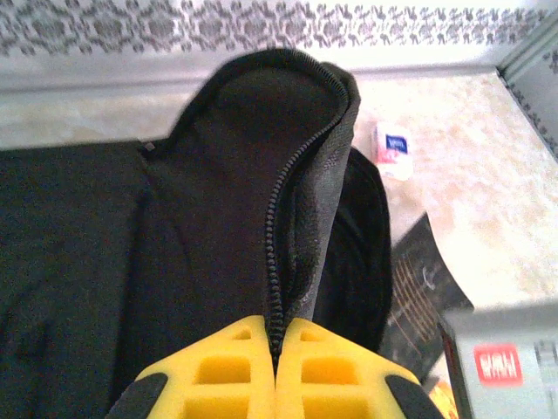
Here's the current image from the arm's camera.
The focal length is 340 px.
> Check whether the distance from the camera to the surface at (319, 365) exceeds 30 millimetres. (yes/no)
Yes.
> Camera-wise, the surface at (151, 285) or the surface at (195, 80), which is closer?
The surface at (151, 285).
> Could you estimate how far the surface at (226, 361) is from the camera? (Unit: mm)
72 millimetres.
> Distance between the surface at (309, 243) and the surface at (319, 365) please
(Unit: mm)
38 millimetres.
> How far apart are the surface at (165, 144) and the surface at (226, 361) in real space, point to point? (Unit: mm)
316 millimetres.
> How far is it from the surface at (151, 285) over to the surface at (195, 80)? (Unit: mm)
309 millimetres.
> Hey, which is nearer the camera, the surface at (309, 243) or the surface at (482, 137)?
The surface at (309, 243).
> Please verify whether the lens is less than 500 millimetres from the surface at (165, 144). (yes/no)
Yes.
